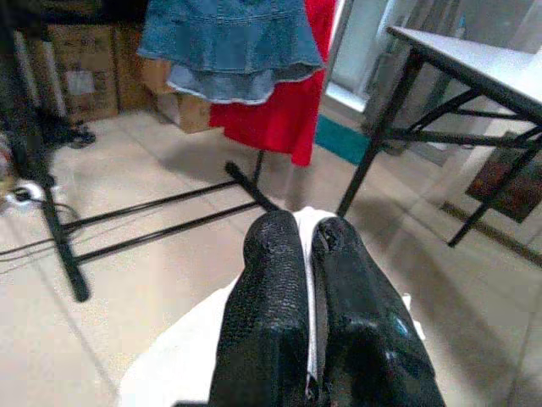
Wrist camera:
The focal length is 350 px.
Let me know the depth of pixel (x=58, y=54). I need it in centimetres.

115.4 cm

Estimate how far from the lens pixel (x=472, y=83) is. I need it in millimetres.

565 mm

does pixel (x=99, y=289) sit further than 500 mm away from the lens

yes

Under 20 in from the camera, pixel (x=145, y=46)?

no

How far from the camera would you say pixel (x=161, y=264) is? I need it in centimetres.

93.9 cm

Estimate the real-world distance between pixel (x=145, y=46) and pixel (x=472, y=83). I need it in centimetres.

69.9 cm

